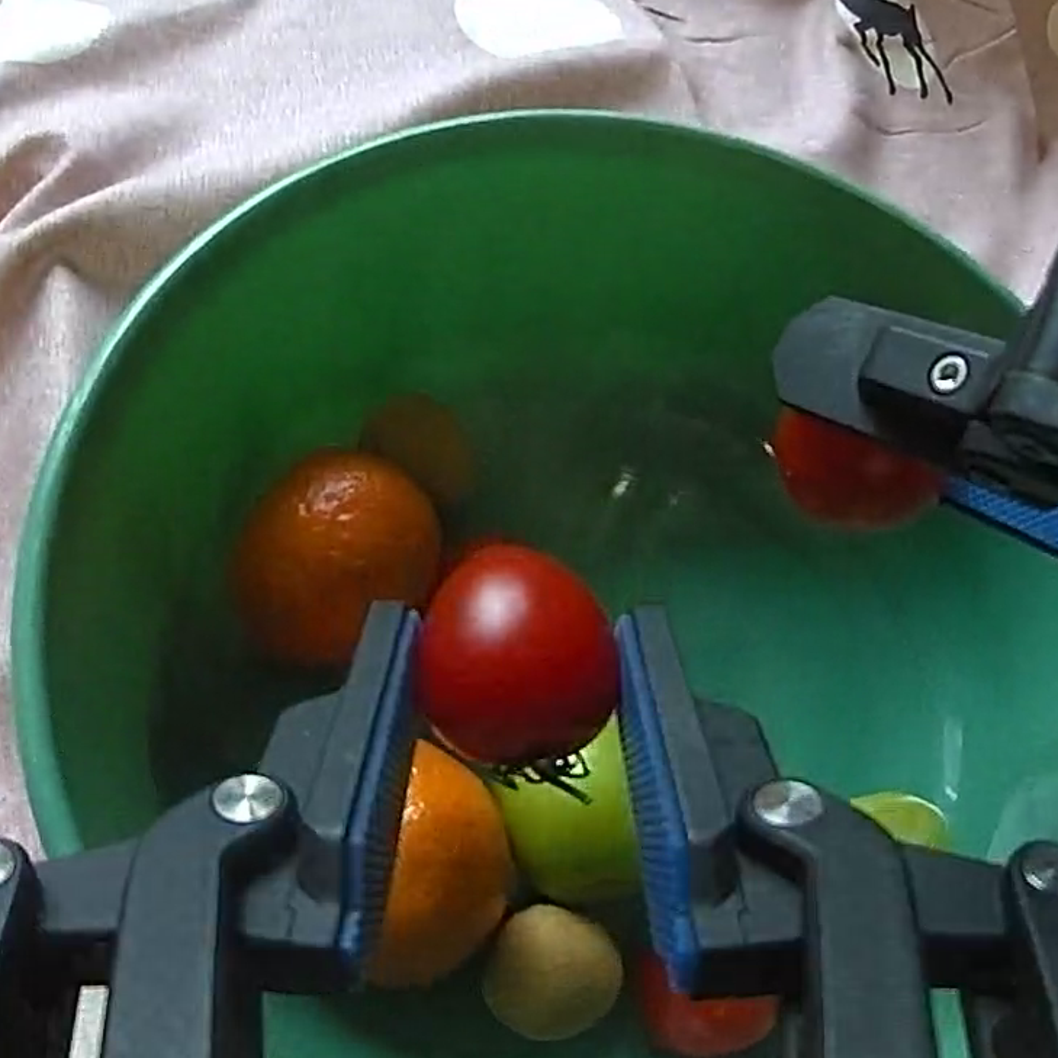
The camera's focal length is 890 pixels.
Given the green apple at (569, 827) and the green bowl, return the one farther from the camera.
The green bowl, it's more distant.
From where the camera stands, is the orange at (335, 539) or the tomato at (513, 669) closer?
The tomato is in front.
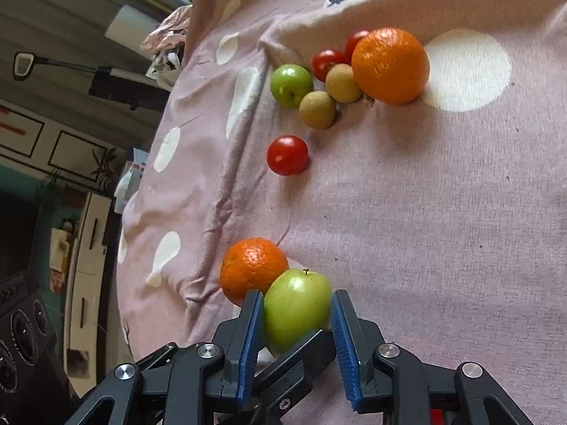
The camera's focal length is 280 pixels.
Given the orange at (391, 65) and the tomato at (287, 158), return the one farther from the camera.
The tomato, it's more distant.
